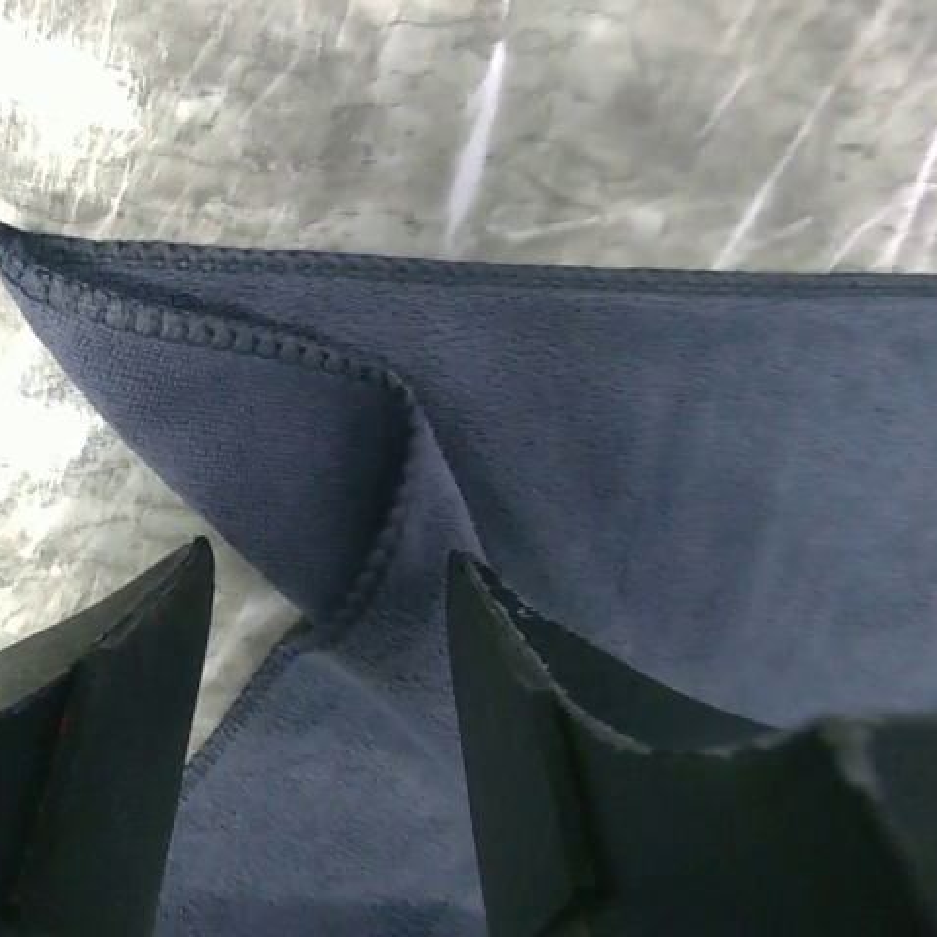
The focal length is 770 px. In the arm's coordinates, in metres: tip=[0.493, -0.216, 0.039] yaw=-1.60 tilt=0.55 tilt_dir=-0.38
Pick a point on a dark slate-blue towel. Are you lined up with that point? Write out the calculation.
Dark slate-blue towel: at (723, 469)
Where the gripper would land: (316, 531)
Offset right in the image ≈ 0.098 m
Offset up in the image ≈ 0.006 m
Image right, in the arm's axes = (cos(yaw), sin(yaw)) = (cos(-1.60), sin(-1.60)) = (-0.029, -1.000)
Image up, in the arm's axes = (-sin(yaw), cos(yaw)) = (1.000, -0.029)
Move = offset right · image right + offset up · image up = 0.098 · (-0.029, -1.000) + 0.006 · (1.000, -0.029) = (0.003, -0.098) m
Goal = tip + move = (0.493, -0.216) + (0.003, -0.098) = (0.496, -0.314) m
Length of the move = √(0.003² + (-0.098)²) = 0.098 m
Lined up (within 0.02 m)? 0.098 ≥ 0.02, so no
